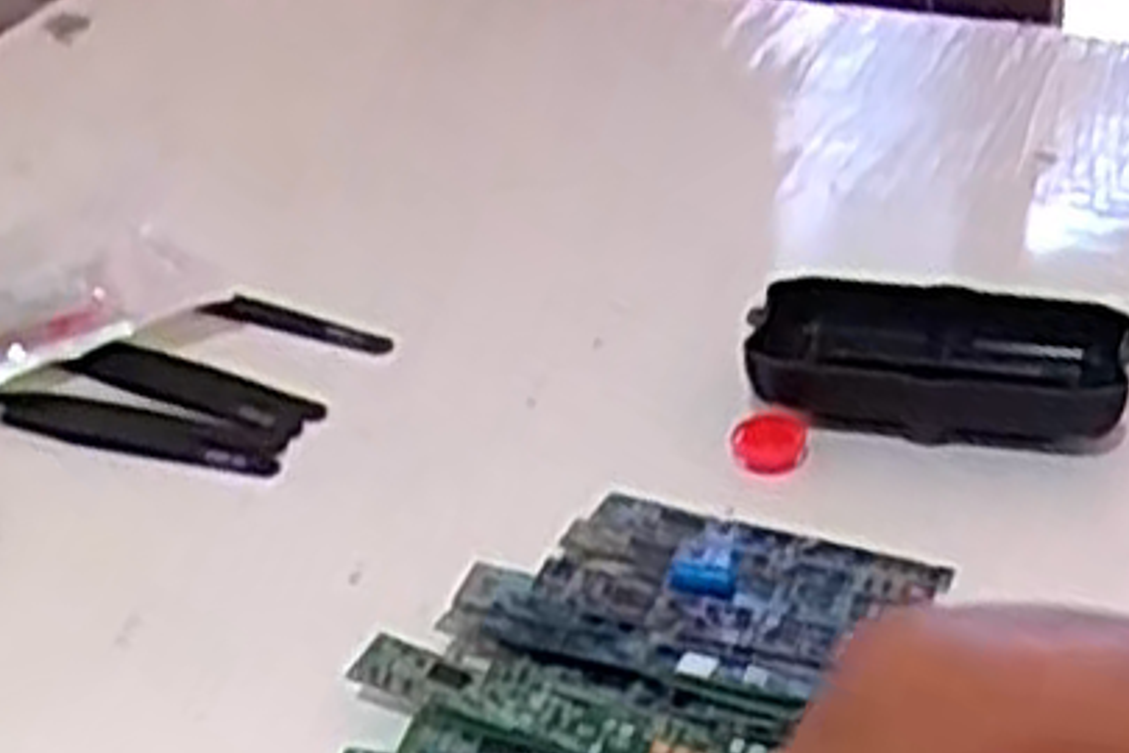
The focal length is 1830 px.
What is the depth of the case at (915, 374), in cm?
54.8
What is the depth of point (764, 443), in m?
0.525
